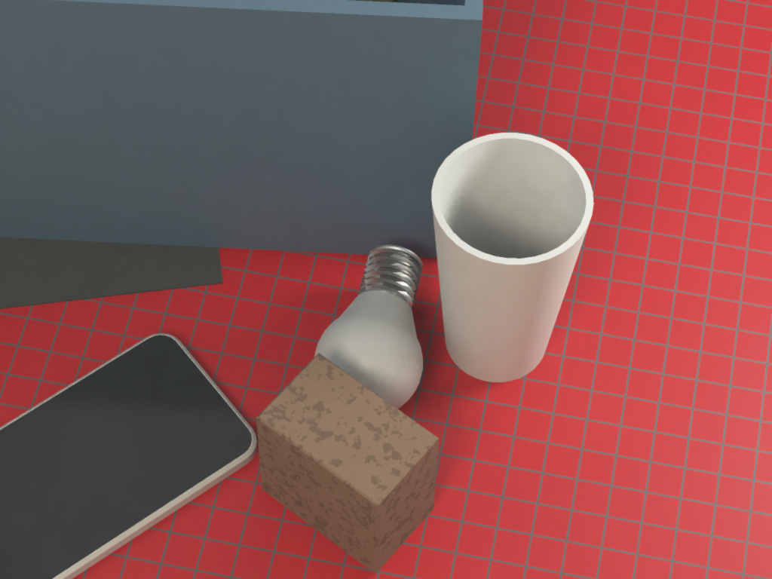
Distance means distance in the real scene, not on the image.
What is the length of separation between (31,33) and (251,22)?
0.091 meters

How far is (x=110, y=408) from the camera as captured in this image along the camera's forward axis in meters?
0.872

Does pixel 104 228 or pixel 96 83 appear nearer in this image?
pixel 96 83

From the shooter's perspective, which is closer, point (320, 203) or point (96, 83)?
point (96, 83)

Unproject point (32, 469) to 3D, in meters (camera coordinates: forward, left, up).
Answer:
(0.855, 0.152, -0.077)

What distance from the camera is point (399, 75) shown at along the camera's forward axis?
815 mm

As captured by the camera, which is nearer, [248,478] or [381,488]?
[381,488]

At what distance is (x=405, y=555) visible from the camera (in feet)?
2.772

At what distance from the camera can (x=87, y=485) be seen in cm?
85.1

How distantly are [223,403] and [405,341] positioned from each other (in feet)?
0.286

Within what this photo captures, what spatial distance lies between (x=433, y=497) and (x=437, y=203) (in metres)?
0.129

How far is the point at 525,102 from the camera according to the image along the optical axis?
978mm

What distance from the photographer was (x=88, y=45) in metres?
0.808

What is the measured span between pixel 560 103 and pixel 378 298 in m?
0.170

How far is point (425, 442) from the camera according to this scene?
0.801 meters

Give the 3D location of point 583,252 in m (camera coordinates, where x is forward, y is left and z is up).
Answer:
(0.930, -0.093, 0.017)

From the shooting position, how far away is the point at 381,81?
818mm
